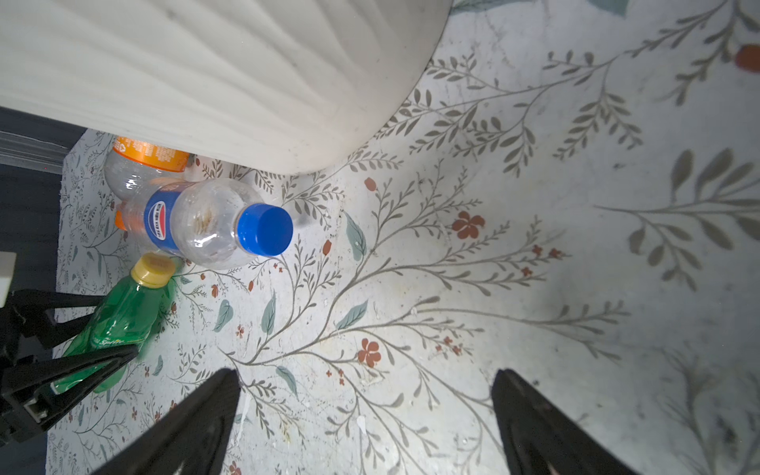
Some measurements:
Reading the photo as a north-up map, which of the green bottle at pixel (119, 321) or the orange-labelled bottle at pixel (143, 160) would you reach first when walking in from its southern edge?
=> The green bottle
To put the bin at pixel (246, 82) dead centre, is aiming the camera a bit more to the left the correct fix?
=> Yes
